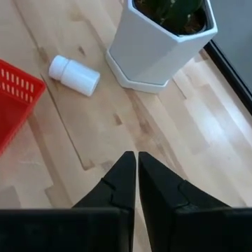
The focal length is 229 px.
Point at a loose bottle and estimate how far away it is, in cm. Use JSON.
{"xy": [75, 75], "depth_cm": 33.4}
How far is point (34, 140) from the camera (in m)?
0.311
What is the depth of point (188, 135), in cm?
39.3
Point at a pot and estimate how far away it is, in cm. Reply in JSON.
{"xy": [160, 45], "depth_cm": 29.2}
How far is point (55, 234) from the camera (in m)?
0.036
